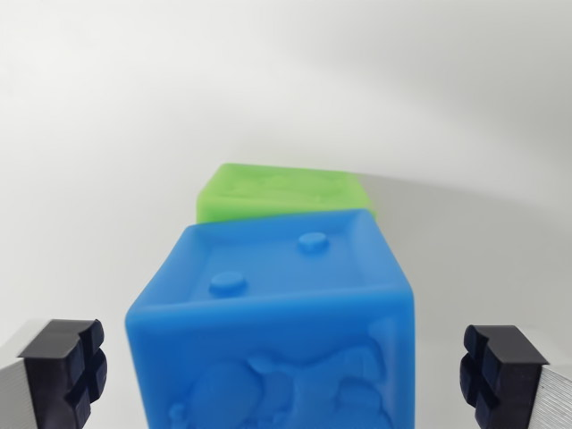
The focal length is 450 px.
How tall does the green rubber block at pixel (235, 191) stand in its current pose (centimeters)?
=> approximately 5.0 cm
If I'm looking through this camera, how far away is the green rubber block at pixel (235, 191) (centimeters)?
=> approximately 14.2 cm
